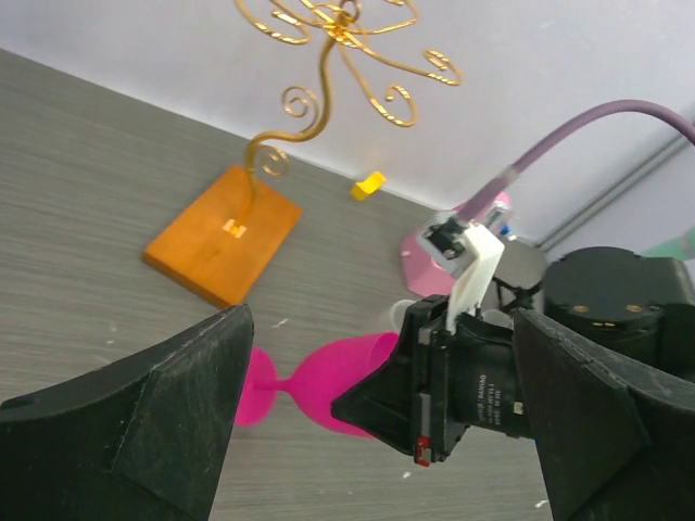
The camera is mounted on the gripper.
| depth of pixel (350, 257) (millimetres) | 737 |
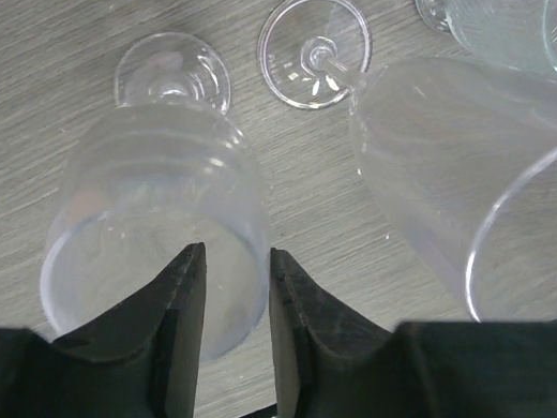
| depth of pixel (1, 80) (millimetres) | 245 |
